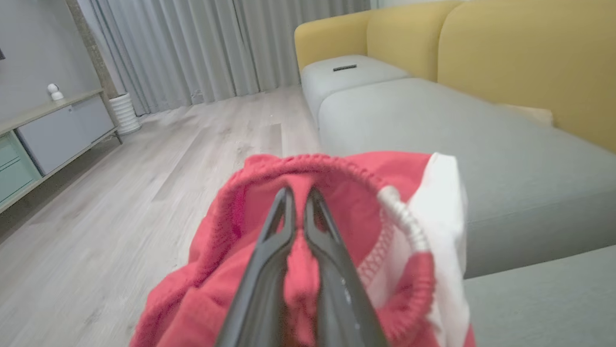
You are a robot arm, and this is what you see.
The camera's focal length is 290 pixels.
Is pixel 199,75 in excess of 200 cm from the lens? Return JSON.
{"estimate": true}
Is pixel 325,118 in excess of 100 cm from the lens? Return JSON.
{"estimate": true}
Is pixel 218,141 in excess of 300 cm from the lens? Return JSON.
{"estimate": false}
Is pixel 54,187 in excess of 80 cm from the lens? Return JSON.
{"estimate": true}
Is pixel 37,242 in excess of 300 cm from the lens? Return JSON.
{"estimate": false}
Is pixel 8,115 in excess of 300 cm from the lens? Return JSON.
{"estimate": false}
